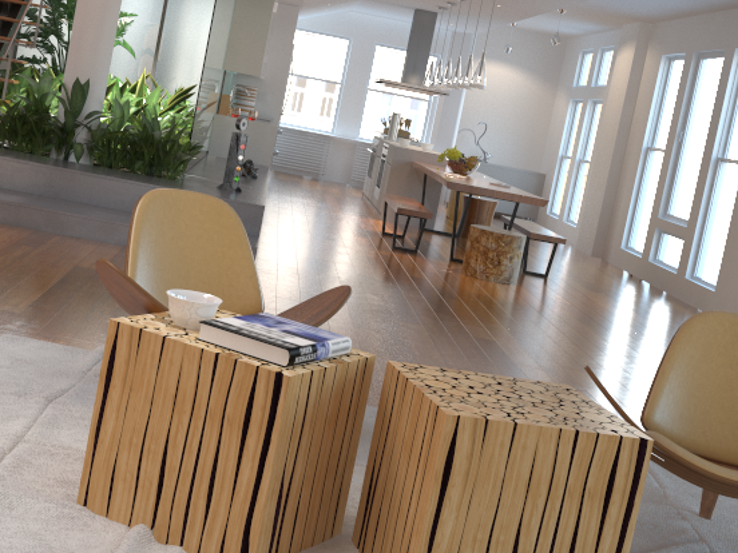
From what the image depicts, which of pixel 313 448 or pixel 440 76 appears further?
pixel 440 76

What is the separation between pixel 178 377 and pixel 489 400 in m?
0.79

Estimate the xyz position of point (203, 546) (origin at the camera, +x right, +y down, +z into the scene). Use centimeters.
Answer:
(-41, 67, 297)

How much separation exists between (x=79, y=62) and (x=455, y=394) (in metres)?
6.40

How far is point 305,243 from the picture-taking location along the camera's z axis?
9.65 metres

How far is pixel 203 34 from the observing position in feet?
42.4

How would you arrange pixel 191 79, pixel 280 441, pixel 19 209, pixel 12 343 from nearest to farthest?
pixel 280 441, pixel 12 343, pixel 19 209, pixel 191 79

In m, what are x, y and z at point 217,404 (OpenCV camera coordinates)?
(-0.37, 0.31, 2.94)

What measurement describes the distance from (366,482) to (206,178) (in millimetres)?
6580

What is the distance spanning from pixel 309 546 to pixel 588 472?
30.6 inches

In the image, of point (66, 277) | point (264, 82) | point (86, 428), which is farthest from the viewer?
point (264, 82)

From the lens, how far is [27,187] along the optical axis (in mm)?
8139

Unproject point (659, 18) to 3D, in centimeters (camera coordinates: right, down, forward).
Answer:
(310, -276, 1258)

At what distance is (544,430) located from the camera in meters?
2.87

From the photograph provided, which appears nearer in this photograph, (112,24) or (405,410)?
(405,410)

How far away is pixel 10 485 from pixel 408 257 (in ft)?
23.3

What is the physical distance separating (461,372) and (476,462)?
0.49 m

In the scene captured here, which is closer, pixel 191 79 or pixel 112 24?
pixel 112 24

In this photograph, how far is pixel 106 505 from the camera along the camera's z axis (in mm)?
3098

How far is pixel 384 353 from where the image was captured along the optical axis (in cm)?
594

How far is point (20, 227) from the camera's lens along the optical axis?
757 centimetres

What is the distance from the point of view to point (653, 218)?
1211 cm

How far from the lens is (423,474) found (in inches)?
113
